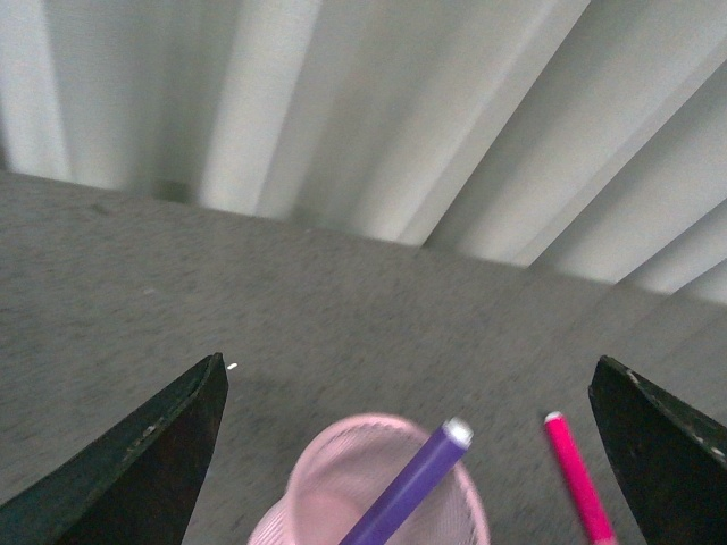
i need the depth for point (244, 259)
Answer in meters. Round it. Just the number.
0.38
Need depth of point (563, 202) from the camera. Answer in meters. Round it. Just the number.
0.48
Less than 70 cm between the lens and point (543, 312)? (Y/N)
Y
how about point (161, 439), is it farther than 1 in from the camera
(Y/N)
Y
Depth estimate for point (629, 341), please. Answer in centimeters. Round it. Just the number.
56
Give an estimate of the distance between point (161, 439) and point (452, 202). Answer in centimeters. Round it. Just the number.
47
